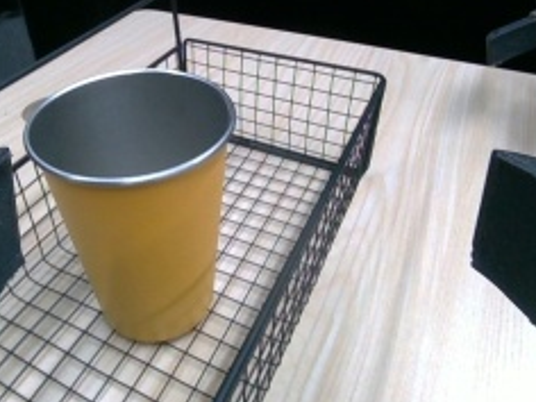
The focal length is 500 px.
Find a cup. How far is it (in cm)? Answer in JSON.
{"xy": [130, 198], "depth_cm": 17.1}
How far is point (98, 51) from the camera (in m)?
0.550
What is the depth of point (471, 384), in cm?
22.0
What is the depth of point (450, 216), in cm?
30.9
